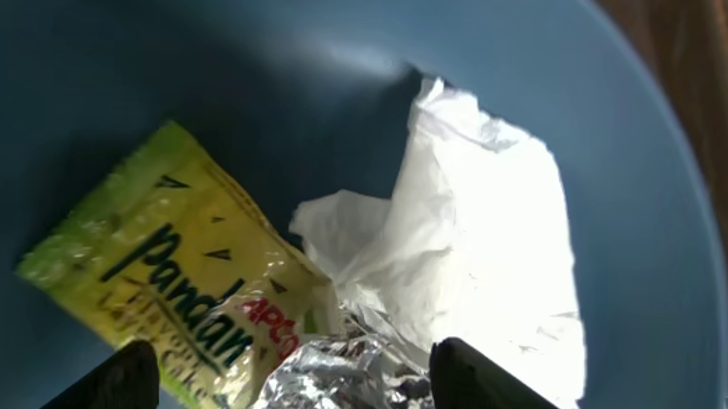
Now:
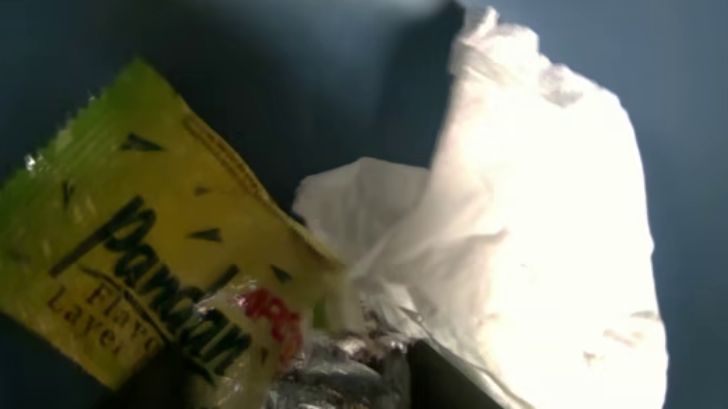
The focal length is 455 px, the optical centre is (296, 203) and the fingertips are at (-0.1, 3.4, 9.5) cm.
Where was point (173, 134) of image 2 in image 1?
[196, 175]
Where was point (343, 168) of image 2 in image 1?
[327, 197]
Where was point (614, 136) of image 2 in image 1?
[540, 176]
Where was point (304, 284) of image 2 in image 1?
[297, 295]
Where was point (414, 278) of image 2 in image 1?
[382, 284]
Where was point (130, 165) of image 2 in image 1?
[162, 199]
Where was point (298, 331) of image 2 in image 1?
[292, 335]
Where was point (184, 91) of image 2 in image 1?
[205, 143]
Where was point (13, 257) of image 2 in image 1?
[73, 267]
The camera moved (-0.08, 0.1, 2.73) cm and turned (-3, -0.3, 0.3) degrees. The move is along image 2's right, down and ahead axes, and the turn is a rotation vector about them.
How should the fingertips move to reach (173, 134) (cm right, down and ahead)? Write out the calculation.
Match in image 1: (196, 175)
Lens distortion: small
Without the rotation = (196, 175) rotated by (3, 0.3, -0.3) degrees = (198, 152)
Disparity in x = 198 - 173 = 25 px
Pixels from centre = 198 - 296 = -98 px
Depth = (focal length · move right - pixels from centre · move ahead) / disparity = (455 · (-0.08) - (-98) · 2.73) / 25 = (-36.4 - (-267.54)) / 25 = 231.14 / 25 = 9.2 cm
Right of the camera = (x - centre x) · depth / focal length = (173 - 296) · 9.2 / 455 = -2.5 cm
Down from the camera = (y - centre y) · depth / focal length = (134 - 203) · 9.2 / 455 = -1.4 cm
From the fingertips = (right, down, depth) - fingertips = (-2.5, -1.4, 9.2) - (-0.1, 3.4, 9.5) = (-2.4, -4.8, -0.3) cm
Between the fingers? no
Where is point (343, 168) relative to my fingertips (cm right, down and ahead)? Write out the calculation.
Match in image 1: (327, 197)
Lens distortion: small
Without the rotation = (327, 197) rotated by (3, 0.3, -0.3) degrees = (329, 173)
Disparity in x = 329 - 343 = -14 px
Pixels from centre = 329 - 296 = 33 px
Depth = (focal length · move right - pixels from centre · move ahead) / disparity = (455 · (-0.08) - 33 · 2.73) / (-14) = (-36.4 - 90.09) / (-14) = -126.49 / (-14) = 9.0 cm
Right of the camera = (x - centre x) · depth / focal length = (343 - 296) · 9.0 / 455 = 0.9 cm
Down from the camera = (y - centre y) · depth / focal length = (168 - 203) · 9.0 / 455 = -0.7 cm
From the fingertips = (right, down, depth) - fingertips = (0.9, -0.7, 9.0) - (-0.1, 3.4, 9.5) = (1.0, -4.1, -0.5) cm
Between the fingers? no
